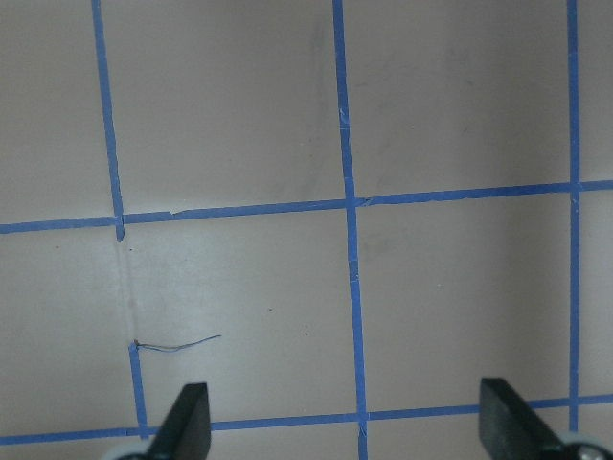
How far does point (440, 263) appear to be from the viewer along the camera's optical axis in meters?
0.479

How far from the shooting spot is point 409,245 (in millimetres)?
476

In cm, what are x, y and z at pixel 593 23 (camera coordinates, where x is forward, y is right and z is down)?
(45.1, 28.9, -20.9)

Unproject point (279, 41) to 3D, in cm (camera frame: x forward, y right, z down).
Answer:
(45.1, -3.4, -18.9)

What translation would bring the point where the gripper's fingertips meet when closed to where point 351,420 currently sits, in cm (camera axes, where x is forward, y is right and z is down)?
(33.9, 3.3, 15.8)

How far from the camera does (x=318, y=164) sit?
46.6 centimetres

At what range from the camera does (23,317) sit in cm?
48.1

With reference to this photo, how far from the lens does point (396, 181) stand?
46.9 cm

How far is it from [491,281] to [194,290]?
12.71 inches

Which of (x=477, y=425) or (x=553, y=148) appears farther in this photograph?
(x=477, y=425)

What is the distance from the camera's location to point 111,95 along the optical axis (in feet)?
1.495

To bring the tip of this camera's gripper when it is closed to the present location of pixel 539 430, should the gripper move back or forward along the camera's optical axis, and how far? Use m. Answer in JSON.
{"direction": "back", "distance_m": 0.048}

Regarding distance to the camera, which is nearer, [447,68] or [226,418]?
[447,68]

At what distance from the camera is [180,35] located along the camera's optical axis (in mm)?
450

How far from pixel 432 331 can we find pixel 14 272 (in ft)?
1.504

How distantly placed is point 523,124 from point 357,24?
0.201m

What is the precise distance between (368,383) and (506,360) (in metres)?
0.156

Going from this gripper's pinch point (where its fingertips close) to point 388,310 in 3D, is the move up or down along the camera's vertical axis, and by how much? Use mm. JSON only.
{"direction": "down", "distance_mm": 31}

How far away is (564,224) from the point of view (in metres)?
0.475

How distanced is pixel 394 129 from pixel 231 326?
27.4 cm

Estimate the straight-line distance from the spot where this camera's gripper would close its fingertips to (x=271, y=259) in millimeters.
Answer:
323

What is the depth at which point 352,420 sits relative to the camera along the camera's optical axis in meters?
0.499

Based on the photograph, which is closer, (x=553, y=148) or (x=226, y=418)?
(x=553, y=148)

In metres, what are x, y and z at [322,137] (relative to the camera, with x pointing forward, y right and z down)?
(0.463, 0.011, -0.093)

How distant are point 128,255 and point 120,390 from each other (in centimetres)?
15.3
